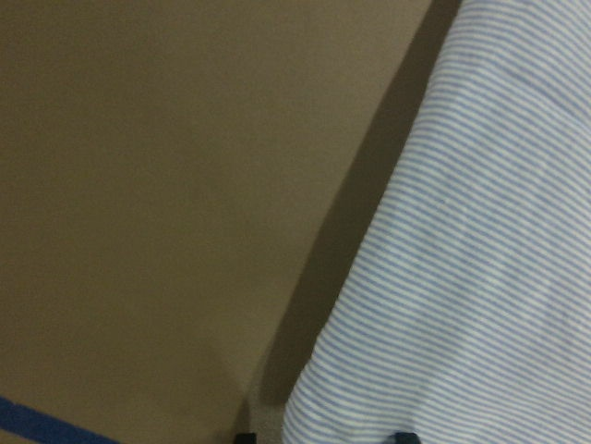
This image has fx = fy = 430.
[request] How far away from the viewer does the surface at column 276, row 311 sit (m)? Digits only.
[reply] 0.15
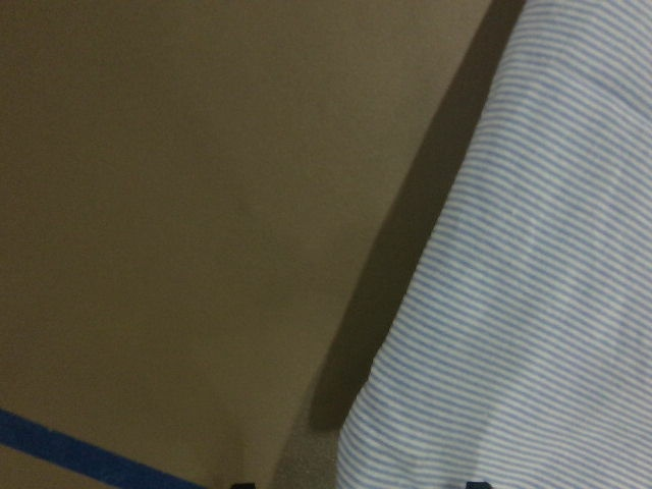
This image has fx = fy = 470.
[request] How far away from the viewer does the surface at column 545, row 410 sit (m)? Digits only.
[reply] 0.15
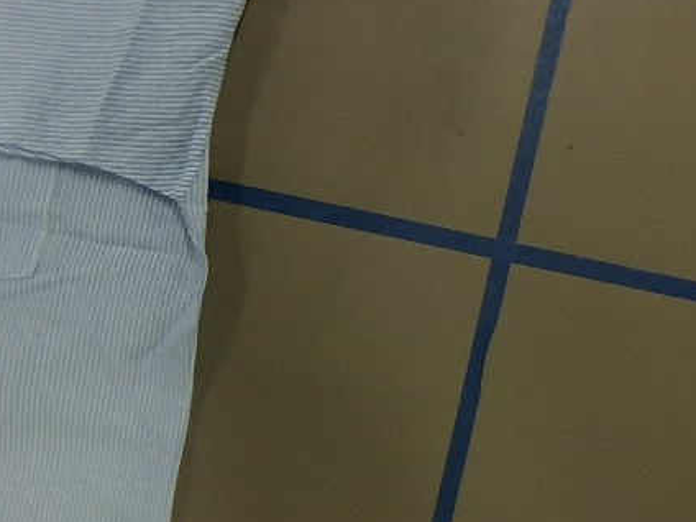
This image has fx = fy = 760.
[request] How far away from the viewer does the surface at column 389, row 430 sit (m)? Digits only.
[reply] 0.38
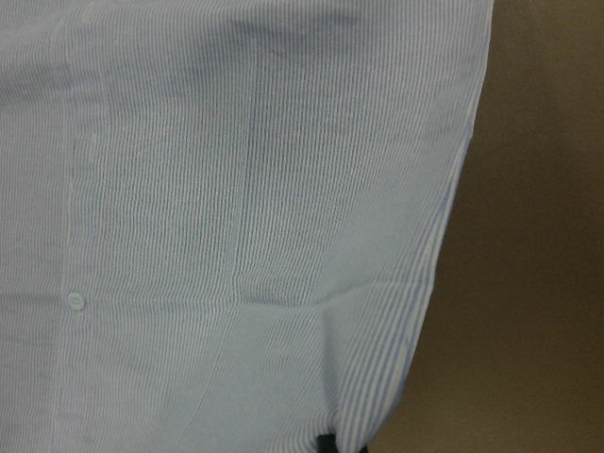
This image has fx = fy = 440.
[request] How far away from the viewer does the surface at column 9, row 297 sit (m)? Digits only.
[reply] 0.32
